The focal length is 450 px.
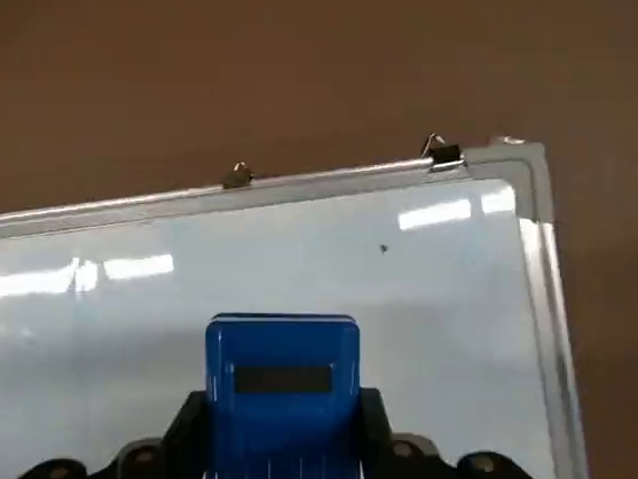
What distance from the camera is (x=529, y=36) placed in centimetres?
26.7

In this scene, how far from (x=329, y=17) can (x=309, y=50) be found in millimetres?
24

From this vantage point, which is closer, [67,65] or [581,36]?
[581,36]

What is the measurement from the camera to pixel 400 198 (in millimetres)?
255

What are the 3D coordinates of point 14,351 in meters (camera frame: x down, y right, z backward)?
(0.068, -0.184, -0.262)

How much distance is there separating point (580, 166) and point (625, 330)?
0.319 feet

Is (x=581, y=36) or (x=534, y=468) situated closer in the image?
(x=534, y=468)

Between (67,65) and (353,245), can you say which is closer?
(353,245)

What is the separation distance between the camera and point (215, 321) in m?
0.14

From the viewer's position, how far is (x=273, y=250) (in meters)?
0.26

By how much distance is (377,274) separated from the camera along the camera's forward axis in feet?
0.83

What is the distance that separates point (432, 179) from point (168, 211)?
15.4 cm

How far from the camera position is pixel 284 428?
0.448 feet

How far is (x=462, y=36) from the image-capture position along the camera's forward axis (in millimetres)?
270

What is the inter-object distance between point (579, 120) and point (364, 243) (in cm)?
14.5

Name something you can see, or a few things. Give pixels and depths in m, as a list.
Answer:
- eraser [282,385]: 0.137 m

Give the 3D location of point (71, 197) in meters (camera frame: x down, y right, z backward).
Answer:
(-0.027, -0.157, -0.278)

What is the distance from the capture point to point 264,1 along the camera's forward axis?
0.28 meters
